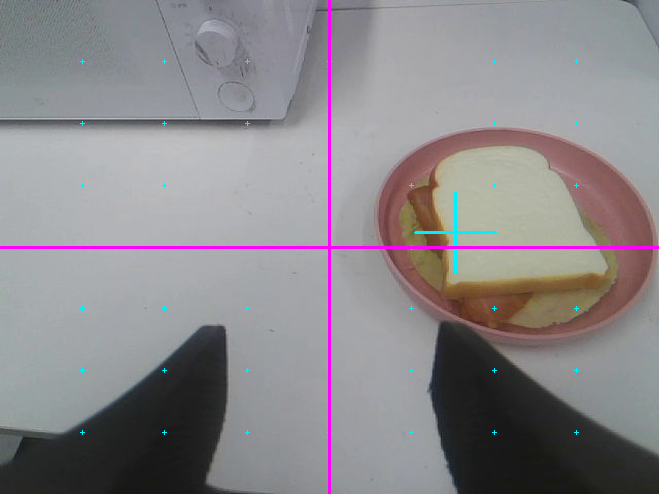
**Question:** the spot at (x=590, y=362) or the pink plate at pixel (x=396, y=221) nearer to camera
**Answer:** spot at (x=590, y=362)

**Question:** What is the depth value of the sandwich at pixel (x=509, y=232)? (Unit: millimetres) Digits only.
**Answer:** 372

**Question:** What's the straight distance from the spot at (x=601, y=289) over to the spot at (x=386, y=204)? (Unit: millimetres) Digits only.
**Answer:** 171

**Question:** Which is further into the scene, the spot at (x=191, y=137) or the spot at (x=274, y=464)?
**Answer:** spot at (x=191, y=137)

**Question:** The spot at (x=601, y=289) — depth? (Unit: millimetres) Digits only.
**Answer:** 362

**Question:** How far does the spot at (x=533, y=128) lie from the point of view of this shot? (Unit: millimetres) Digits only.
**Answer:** 513

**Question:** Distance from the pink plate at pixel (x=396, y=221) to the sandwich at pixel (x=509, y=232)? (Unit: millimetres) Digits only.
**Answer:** 93

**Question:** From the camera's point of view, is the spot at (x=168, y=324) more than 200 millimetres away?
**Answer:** Yes.

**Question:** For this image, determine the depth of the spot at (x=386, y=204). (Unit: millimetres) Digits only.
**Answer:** 434

